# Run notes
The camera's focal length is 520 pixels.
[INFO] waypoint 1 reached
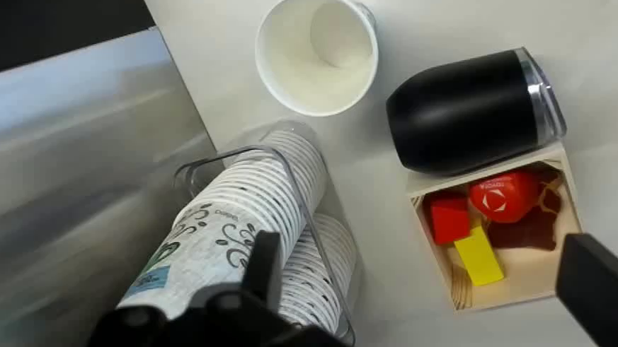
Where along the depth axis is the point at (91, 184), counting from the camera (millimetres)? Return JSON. {"estimate_mm": 400}
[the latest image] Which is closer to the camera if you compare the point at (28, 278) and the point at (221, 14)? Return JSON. {"estimate": "point at (28, 278)"}
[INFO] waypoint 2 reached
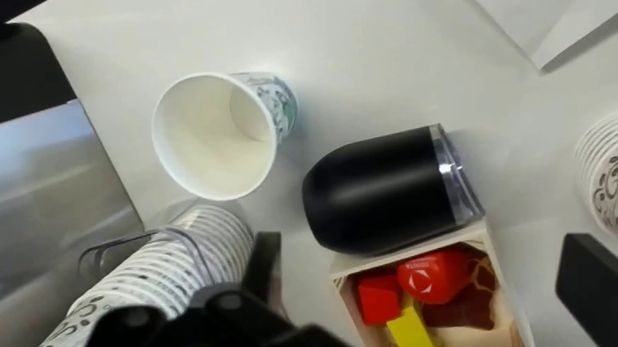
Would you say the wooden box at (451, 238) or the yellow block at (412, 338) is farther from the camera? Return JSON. {"estimate": "yellow block"}
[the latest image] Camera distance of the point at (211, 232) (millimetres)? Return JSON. {"estimate_mm": 449}
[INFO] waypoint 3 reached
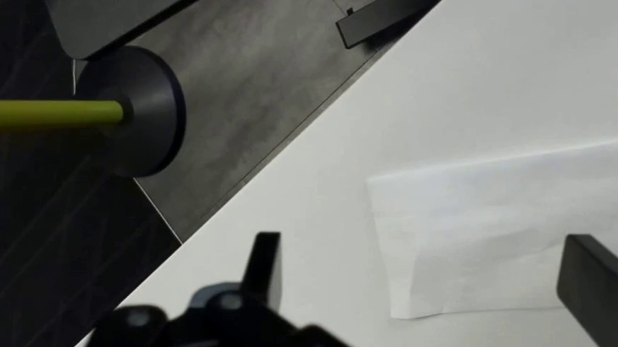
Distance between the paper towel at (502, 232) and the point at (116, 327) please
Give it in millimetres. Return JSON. {"estimate_mm": 215}
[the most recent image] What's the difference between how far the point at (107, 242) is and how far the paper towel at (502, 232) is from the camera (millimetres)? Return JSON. {"estimate_mm": 1188}
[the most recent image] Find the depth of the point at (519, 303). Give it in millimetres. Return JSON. {"estimate_mm": 270}
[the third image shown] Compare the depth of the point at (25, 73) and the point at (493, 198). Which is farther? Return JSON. {"estimate": "point at (25, 73)"}
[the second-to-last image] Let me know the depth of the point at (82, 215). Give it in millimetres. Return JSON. {"estimate_mm": 463}
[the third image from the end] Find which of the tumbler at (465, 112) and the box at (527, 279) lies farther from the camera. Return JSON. {"estimate": "box"}
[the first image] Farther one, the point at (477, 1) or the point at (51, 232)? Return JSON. {"estimate": "point at (477, 1)"}
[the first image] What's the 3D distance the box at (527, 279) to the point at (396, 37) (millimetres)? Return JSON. {"estimate_mm": 262}
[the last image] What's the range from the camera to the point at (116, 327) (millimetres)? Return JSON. {"estimate_mm": 104}
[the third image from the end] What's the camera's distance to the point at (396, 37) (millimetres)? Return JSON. {"estimate_mm": 461}
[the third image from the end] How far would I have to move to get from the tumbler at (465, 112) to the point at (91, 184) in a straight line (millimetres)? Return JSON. {"estimate_mm": 289}
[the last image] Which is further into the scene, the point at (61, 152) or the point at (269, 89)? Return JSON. {"estimate": "point at (61, 152)"}
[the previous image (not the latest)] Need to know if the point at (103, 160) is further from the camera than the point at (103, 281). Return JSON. {"estimate": true}
